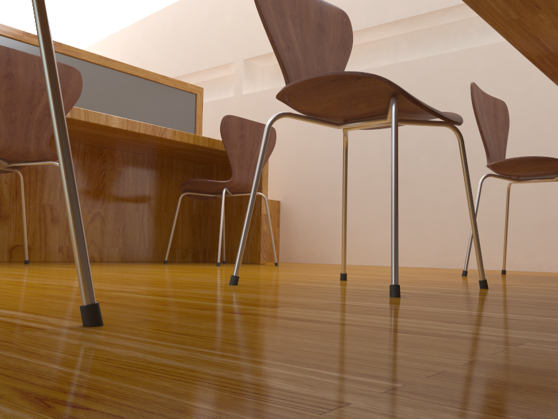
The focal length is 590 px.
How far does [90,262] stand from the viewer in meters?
2.70

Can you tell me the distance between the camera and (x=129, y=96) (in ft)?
10.1

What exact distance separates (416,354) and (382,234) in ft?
10.3

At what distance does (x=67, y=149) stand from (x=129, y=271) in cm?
132

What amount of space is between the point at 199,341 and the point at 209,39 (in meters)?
4.38

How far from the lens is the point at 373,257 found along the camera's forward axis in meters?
3.52

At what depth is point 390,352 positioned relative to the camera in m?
0.41

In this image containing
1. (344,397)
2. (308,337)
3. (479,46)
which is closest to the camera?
(344,397)

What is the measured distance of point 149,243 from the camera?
307cm

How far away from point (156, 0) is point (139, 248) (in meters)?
3.01

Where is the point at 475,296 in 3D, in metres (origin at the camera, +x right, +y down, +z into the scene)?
(0.34, 0.15, 1.02)

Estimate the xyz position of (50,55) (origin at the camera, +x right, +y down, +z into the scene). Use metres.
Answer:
(-0.20, -0.13, 0.51)

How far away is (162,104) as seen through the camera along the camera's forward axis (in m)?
3.23

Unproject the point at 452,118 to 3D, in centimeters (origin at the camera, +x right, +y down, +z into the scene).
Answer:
(35, -18, 117)

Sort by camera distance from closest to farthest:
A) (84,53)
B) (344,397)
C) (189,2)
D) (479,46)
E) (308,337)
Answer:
(344,397), (308,337), (84,53), (479,46), (189,2)

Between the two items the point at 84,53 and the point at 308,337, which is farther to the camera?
the point at 84,53

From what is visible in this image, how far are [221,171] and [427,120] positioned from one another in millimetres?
2111

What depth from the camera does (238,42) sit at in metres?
4.37

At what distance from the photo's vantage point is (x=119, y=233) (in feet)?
9.61

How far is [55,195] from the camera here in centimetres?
267

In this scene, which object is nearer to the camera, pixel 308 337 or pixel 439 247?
pixel 308 337

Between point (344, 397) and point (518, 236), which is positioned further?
point (518, 236)

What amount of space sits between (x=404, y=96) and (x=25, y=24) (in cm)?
670
